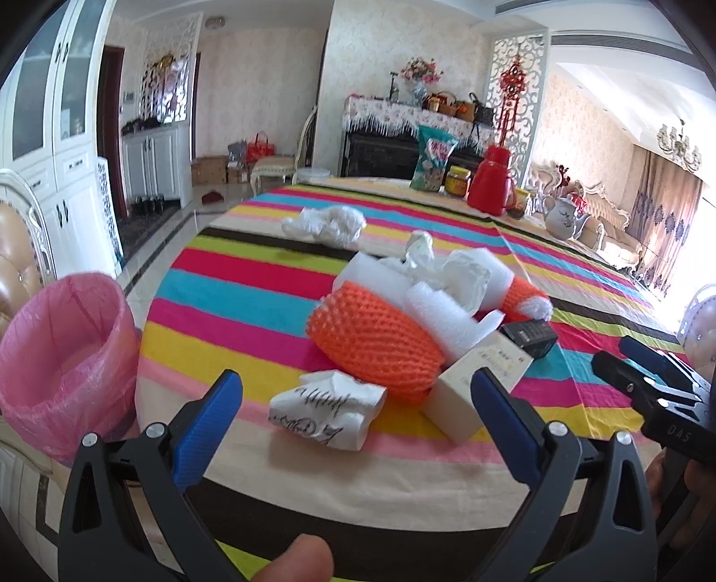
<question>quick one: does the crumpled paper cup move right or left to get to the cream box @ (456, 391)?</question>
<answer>right</answer>
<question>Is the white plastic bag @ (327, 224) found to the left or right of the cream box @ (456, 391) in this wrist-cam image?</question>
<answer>left</answer>
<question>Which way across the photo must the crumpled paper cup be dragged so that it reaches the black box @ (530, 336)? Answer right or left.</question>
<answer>right</answer>
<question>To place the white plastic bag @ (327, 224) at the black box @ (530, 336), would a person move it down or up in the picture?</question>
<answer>down</answer>
